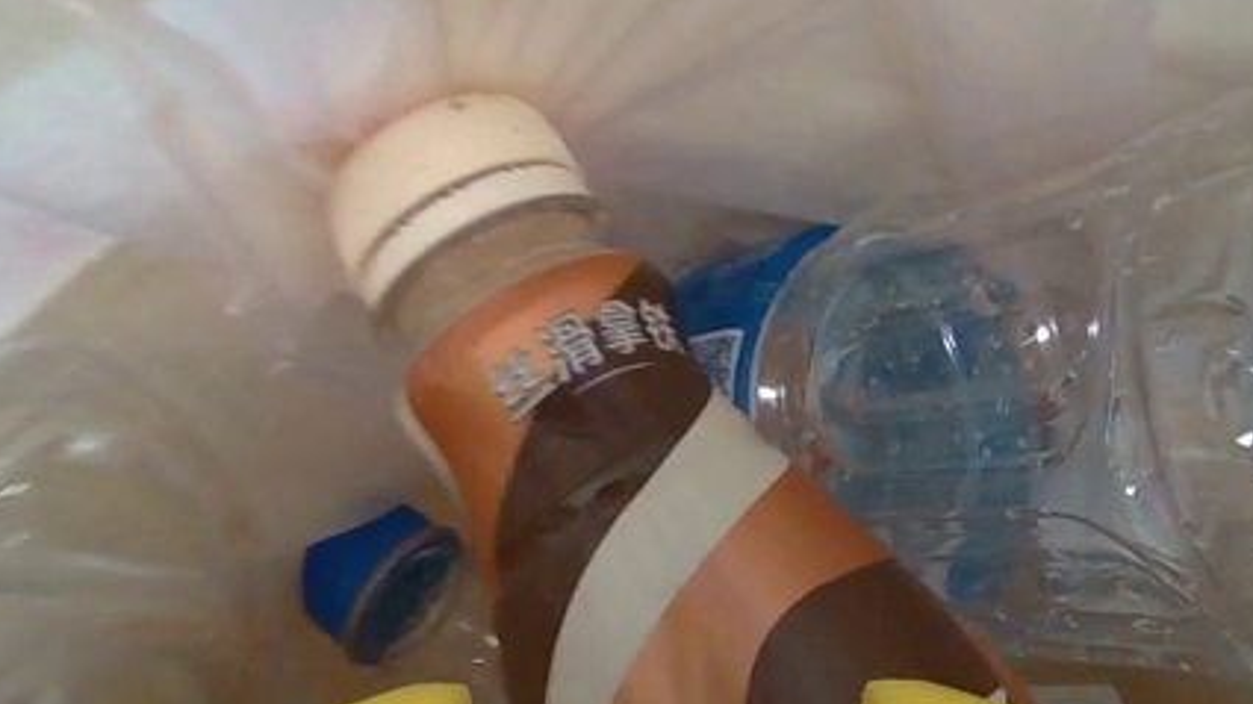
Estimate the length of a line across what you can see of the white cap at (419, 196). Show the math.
True span ≈ 2.9 cm
Opposite edges: (334, 241), (554, 126)
Apparent span = sqrt((554 - 334)^2 + (241 - 126)^2) = 248 px
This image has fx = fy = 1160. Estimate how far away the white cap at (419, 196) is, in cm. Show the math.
Depth = focal length * true span / apparent span = 1160 * 2.9 / 248 = 13.6 cm
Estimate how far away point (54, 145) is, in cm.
10.6
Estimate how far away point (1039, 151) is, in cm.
14.2
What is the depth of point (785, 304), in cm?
15.3
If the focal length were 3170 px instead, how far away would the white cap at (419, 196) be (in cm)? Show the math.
Depth = focal length * true span / apparent span = 3170 * 2.9 / 248 = 37.1 cm
